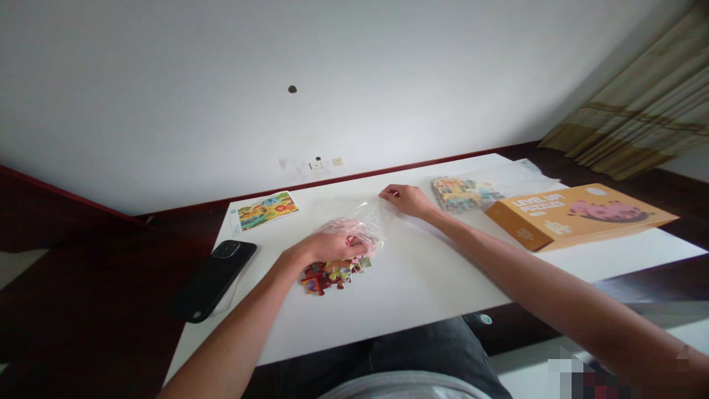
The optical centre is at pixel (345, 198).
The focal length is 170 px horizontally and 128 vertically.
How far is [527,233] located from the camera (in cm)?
31.8

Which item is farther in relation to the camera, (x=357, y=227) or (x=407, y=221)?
(x=407, y=221)

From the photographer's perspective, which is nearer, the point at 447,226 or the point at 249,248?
the point at 447,226

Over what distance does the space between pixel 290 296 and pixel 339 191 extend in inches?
12.71

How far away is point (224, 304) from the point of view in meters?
0.300

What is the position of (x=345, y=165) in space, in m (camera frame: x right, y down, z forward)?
(-0.001, -0.361, 1.402)

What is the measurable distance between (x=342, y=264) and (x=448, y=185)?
14.38 inches

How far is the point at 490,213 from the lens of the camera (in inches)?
15.11

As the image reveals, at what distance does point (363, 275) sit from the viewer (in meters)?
0.311

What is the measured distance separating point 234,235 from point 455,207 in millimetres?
540

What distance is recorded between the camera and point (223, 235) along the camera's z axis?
438mm

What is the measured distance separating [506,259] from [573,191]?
0.935 feet

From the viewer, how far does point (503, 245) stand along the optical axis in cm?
27.3

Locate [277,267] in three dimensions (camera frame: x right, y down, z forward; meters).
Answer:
(-0.109, 0.146, 0.275)

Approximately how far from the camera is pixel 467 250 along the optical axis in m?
0.304

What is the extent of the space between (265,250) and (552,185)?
2.414 feet

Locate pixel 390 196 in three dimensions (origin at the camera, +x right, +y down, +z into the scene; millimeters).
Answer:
(106, -6, 401)

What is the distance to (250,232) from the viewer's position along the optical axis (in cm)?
43.0

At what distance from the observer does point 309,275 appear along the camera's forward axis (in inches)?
13.00

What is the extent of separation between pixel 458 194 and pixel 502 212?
0.095 meters
